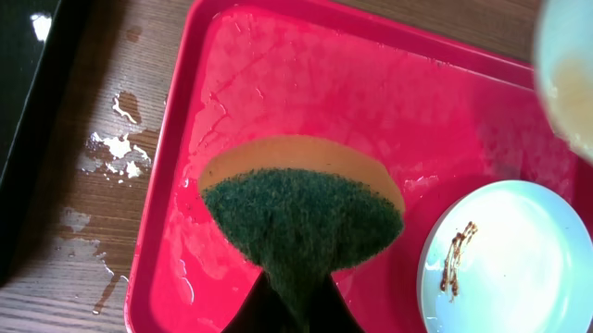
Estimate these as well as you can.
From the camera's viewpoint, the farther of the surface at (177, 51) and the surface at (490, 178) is the surface at (490, 178).
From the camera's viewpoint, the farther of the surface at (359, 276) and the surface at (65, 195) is the surface at (359, 276).
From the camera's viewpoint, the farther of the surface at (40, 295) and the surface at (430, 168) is the surface at (430, 168).
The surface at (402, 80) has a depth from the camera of 27 cm.
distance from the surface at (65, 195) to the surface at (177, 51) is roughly 14 cm
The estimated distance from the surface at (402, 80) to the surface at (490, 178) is 13 cm.
